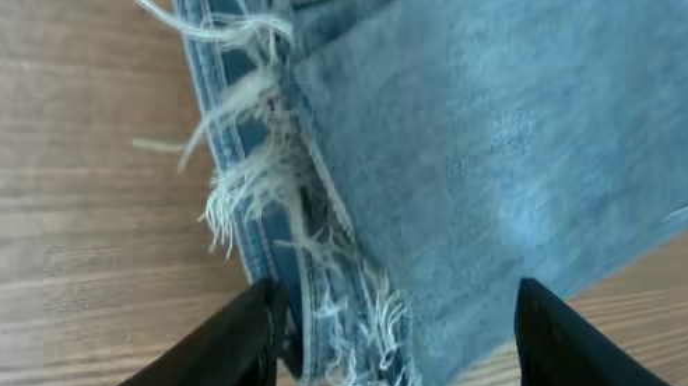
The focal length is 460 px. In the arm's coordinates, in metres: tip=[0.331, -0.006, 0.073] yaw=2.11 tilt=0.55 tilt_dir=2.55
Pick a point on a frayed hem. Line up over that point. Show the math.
Frayed hem: at (283, 188)
Spot straight below the gripper: (303, 198)
Error right in the picture ≈ -0.006 m
Error up in the picture ≈ 0.005 m
Picture right, in the arm's axes = (cos(yaw), sin(yaw)) = (cos(2.11), sin(2.11)) = (-0.513, 0.858)
Picture up, in the arm's axes = (-sin(yaw), cos(yaw)) = (-0.858, -0.513)
Move = error right * picture right + error up * picture up = -0.006 * (-0.513, 0.858) + 0.005 * (-0.858, -0.513) = (-0.001, -0.008) m
New position = tip + move = (0.331, -0.006) + (-0.001, -0.008) = (0.330, -0.014) m
Distance to move = sqrt((-0.001)^2 + (-0.008)^2) = 0.008 m
Lined up before the move (within 0.02 m)? 0.008 < 0.02, so yes
